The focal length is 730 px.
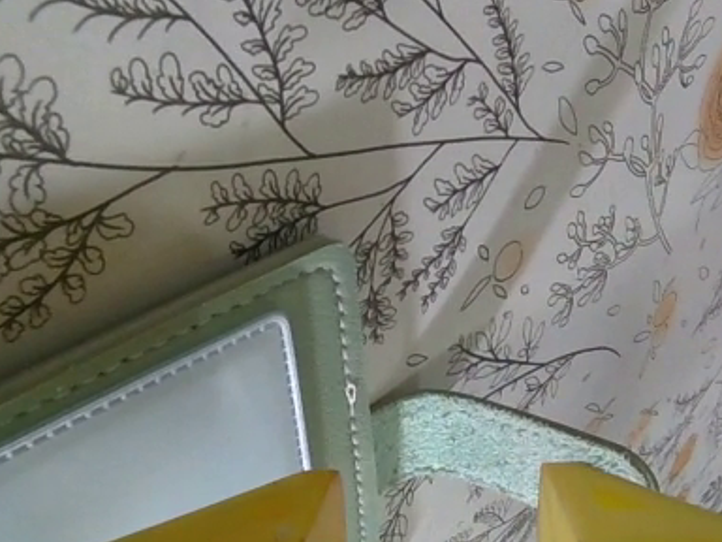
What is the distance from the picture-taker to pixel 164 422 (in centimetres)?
9.6

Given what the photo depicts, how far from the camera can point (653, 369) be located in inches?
9.06

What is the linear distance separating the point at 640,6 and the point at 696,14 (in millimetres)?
27

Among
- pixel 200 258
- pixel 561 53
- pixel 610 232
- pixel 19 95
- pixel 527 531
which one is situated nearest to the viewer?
pixel 19 95

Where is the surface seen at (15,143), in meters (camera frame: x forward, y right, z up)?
(0.077, -0.035, 0.013)

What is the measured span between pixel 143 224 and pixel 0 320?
18mm

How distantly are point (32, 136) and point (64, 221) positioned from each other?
0.010 m

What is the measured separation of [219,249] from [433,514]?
0.313ft

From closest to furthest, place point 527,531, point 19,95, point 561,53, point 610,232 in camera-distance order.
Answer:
point 19,95
point 561,53
point 610,232
point 527,531

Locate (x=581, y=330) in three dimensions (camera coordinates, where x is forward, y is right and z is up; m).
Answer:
(0.183, 0.056, -0.015)

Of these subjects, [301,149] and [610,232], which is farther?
[610,232]

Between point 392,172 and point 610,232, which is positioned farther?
point 610,232

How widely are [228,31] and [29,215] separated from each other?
0.030m

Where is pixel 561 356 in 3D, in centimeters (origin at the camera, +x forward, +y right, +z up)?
(18.1, 5.0, -2.1)

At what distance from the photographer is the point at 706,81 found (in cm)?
17.7

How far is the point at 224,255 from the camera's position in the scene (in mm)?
100

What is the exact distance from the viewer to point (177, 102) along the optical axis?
86 mm

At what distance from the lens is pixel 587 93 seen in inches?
5.63

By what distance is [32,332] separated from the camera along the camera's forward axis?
8.6cm

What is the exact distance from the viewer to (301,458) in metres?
0.116

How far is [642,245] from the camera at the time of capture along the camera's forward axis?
18.7 cm

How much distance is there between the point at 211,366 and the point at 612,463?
0.070 m

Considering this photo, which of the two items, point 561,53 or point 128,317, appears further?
point 561,53
